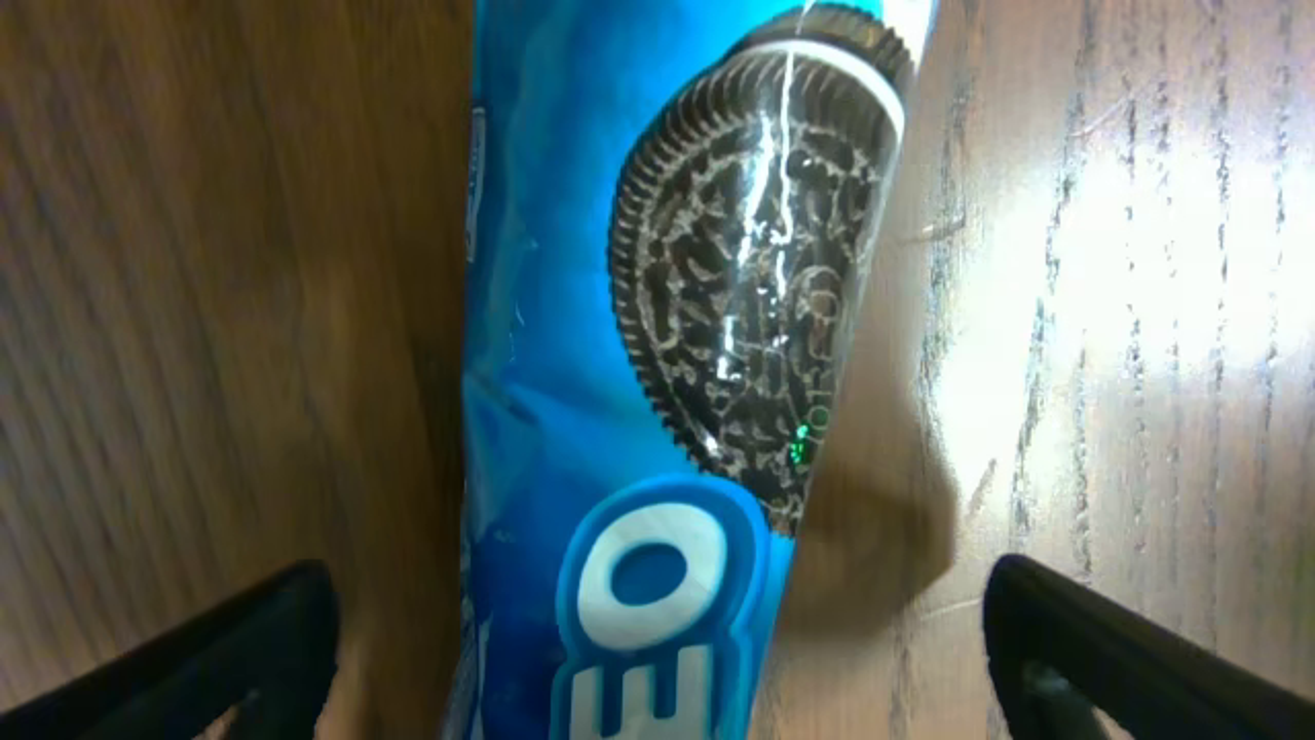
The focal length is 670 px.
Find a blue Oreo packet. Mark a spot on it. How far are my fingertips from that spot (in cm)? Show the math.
Where the fingertips would meet: pixel (650, 612), depth ≈ 9.5 cm
Blue Oreo packet: pixel (691, 120), depth ≈ 4.9 cm
Ahead = object depth - fingertip depth = 4.9 - 9.5 = -4.6 cm
Right of the fingertips ≈ 0.3 cm
Down from the fingertips ≈ -5.3 cm
Straight-line distance = sqrt(ahead^2 + right^2 + down^2) = sqrt((-4.6)^2 + 0.3^2 + (-5.3)^2) = 7.0 cm
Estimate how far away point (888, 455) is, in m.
0.101
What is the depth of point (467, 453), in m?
0.066
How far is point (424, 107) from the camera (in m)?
0.090
